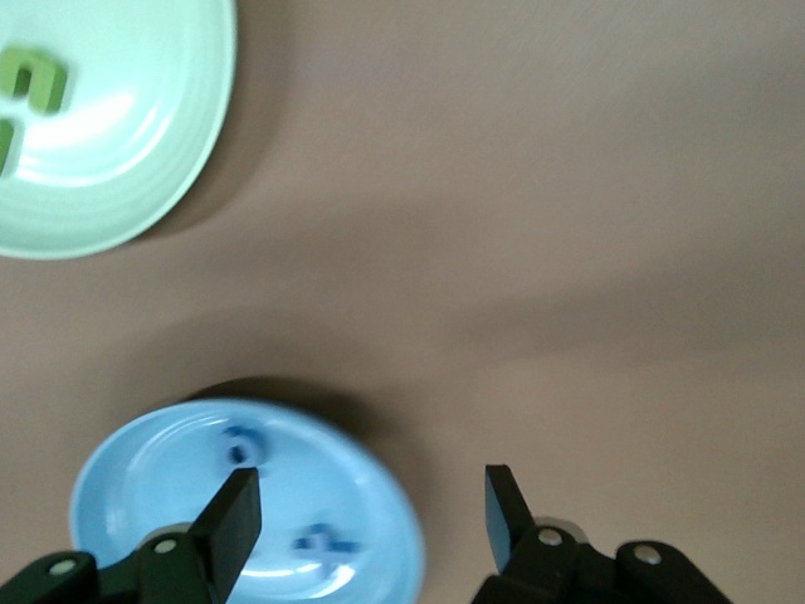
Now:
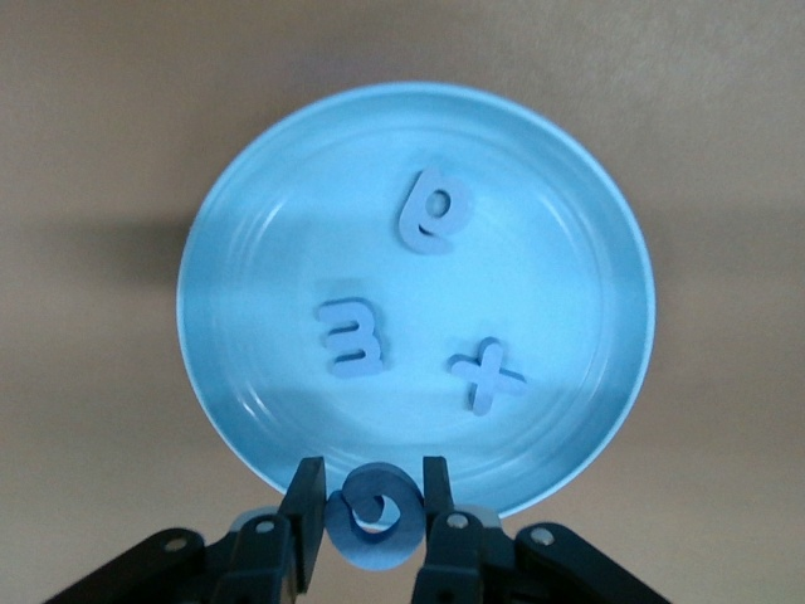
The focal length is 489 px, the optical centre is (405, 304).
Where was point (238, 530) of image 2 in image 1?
on the gripper
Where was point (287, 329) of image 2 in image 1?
hidden
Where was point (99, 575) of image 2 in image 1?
on the gripper
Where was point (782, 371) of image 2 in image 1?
[586, 488]
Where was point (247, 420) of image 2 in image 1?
out of view
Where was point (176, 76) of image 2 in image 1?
[54, 401]
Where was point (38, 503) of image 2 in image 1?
out of view
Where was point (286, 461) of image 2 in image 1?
out of view
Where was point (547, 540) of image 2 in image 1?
on the gripper
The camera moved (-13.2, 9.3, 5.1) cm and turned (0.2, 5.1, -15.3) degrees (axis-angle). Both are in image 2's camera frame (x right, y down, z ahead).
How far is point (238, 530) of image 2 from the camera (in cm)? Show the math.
Same point in image 1: it moves with the camera, so can't triangulate
Depth ≈ 11.6 cm
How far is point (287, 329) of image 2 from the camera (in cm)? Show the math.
Same point in image 1: hidden, so can't triangulate
Depth ≈ 22.3 cm
